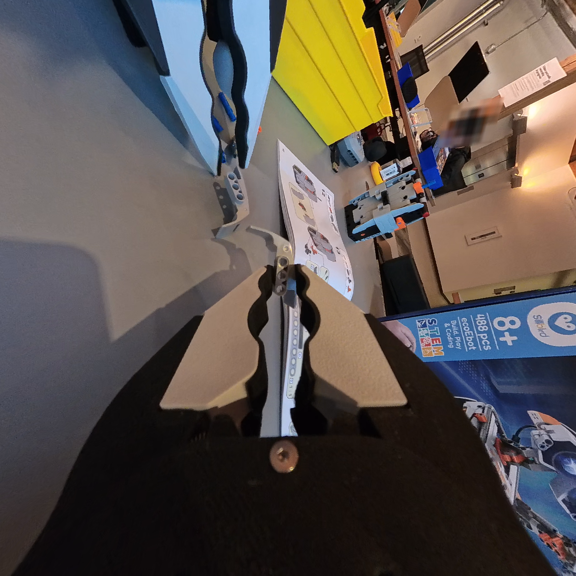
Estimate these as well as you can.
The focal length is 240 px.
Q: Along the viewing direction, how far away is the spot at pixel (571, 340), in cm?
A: about 22.6 cm
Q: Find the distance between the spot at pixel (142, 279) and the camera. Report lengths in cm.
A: about 13.4 cm
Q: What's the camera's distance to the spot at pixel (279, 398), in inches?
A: about 7.5 in
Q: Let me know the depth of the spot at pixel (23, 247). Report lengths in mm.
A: about 101 mm
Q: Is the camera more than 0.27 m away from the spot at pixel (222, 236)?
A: nope
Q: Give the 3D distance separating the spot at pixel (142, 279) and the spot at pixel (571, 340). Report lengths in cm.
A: about 36.2 cm
